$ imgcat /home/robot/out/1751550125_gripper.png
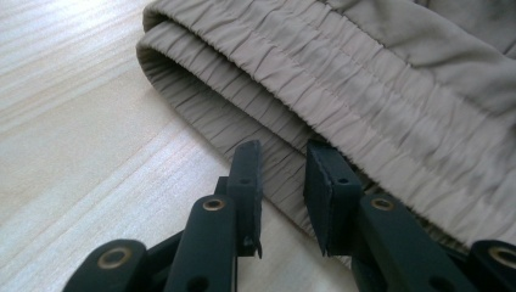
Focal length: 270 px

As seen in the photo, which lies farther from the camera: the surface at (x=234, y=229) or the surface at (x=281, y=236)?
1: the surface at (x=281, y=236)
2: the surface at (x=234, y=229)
1
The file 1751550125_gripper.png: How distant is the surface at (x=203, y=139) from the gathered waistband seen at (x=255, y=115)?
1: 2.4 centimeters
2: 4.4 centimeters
1
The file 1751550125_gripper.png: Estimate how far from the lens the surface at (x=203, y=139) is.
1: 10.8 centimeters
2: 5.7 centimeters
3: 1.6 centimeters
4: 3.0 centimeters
1
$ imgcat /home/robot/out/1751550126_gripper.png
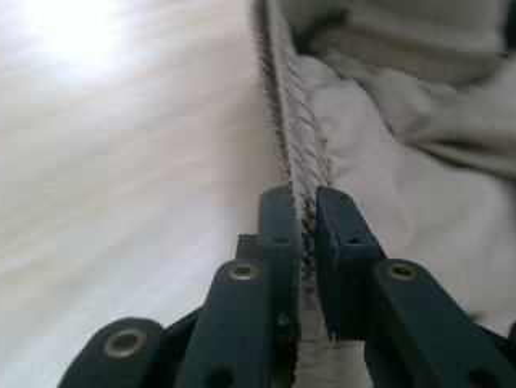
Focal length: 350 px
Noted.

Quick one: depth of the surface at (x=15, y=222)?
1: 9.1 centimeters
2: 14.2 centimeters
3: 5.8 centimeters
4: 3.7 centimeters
2
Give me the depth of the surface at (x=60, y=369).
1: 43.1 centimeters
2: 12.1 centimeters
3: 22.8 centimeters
2
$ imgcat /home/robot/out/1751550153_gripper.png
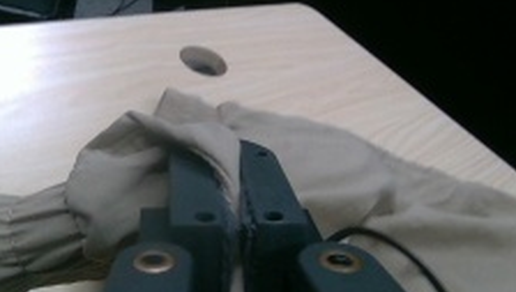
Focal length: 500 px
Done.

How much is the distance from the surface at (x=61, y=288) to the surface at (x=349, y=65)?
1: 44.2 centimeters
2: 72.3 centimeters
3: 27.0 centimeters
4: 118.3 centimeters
1
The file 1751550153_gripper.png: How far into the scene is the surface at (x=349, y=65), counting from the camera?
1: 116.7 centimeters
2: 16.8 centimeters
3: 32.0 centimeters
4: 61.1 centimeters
4
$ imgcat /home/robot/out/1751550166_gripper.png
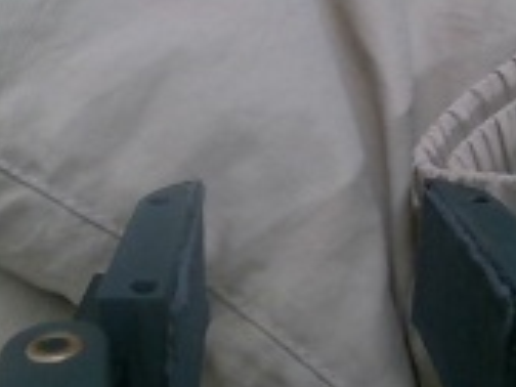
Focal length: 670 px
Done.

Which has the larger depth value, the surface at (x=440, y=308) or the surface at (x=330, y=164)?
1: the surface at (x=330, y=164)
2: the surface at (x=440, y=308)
1
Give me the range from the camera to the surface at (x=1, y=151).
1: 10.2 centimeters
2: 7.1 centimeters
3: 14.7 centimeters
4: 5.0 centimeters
1
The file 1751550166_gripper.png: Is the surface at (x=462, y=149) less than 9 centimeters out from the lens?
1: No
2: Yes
1
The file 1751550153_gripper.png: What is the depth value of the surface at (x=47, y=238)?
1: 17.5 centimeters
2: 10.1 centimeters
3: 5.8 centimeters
2
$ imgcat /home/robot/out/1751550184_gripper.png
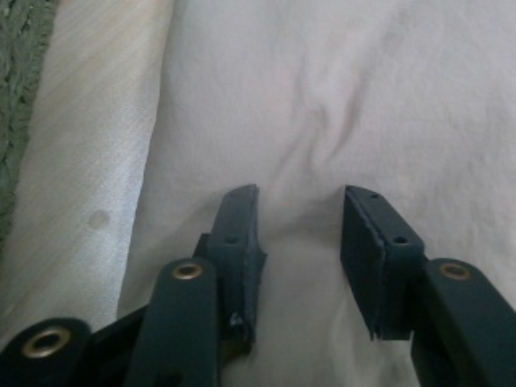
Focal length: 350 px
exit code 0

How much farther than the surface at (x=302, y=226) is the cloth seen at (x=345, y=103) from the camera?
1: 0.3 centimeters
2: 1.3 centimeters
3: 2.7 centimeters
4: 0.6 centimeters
3
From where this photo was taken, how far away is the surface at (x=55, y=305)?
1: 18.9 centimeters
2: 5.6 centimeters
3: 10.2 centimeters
3
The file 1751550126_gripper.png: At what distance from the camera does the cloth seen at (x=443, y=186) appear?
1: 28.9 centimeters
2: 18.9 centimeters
2
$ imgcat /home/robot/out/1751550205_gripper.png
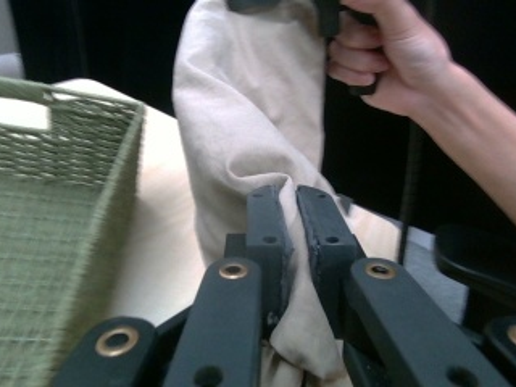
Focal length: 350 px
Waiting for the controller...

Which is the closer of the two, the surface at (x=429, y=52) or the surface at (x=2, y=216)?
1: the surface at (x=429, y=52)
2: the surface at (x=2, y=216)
1
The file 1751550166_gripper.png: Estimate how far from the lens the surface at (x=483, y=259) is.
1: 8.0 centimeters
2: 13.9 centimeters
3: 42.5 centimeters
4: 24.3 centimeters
1
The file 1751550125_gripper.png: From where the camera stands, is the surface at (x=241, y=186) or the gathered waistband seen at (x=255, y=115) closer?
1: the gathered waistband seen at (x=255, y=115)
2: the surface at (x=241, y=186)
2
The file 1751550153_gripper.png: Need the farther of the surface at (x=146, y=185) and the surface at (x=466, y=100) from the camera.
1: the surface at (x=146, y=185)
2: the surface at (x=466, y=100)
2
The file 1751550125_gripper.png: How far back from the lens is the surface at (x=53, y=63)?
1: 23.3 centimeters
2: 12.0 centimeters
2
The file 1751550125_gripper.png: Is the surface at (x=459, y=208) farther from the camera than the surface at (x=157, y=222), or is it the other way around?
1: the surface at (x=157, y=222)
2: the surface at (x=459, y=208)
1
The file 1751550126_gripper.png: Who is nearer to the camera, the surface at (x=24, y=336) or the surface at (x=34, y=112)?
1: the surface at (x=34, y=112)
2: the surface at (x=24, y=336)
2
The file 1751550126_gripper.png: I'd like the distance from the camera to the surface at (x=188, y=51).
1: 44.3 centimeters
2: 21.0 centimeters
2
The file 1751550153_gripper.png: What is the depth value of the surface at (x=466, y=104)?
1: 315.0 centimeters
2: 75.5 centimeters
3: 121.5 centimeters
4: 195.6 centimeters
3
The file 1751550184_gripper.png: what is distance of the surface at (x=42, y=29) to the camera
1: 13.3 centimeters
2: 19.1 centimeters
1
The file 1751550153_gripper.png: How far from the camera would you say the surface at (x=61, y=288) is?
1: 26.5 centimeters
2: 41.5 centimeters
1
